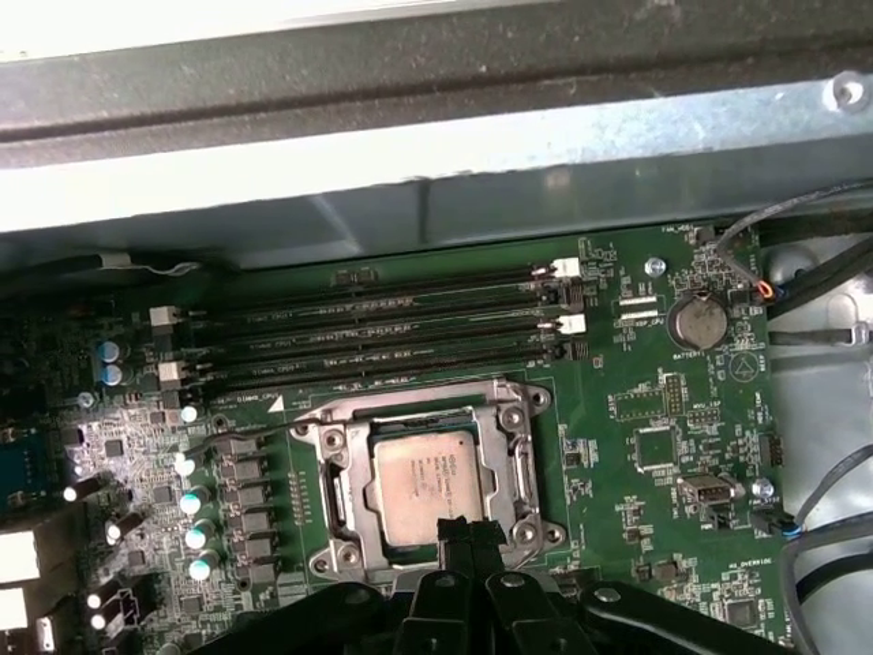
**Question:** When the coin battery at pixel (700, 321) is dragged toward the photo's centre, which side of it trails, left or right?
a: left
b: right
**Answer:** b: right

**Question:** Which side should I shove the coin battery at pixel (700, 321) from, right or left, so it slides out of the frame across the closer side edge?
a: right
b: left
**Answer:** b: left

